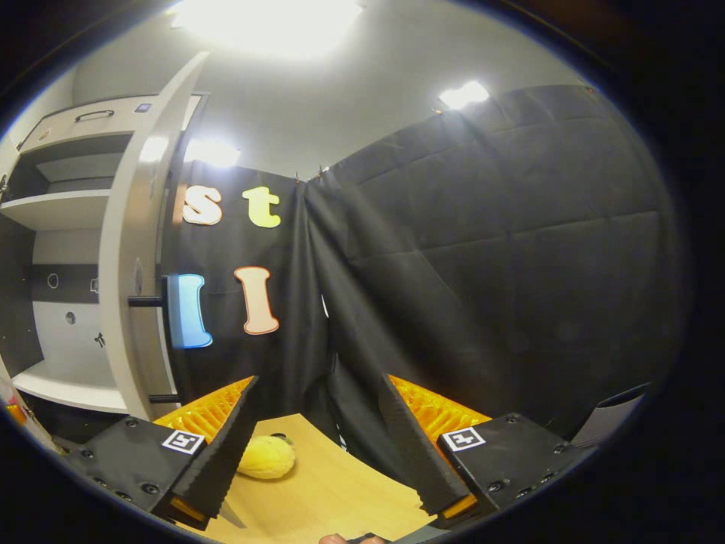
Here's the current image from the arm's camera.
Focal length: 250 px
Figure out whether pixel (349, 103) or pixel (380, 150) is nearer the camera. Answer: Pixel (380, 150)
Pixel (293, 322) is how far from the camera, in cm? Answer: 99.5 cm
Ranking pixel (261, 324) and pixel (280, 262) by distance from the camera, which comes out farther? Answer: Pixel (280, 262)
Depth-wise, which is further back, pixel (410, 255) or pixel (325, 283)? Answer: Pixel (325, 283)
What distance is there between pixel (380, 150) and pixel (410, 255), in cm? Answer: 57.0 cm
